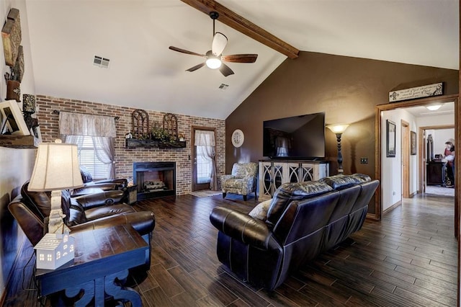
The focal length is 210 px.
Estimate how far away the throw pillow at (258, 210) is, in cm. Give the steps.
Edge pixels: (271, 198), (264, 220)
Physical size ≈ 21.7 cm
Size in the image = sqrt((271 - 264)^2 + (220 - 198)^2) = 23 px
Depth = focal length * physical size / size in the image = 210 * 21.7 / 23 = 198.1 cm
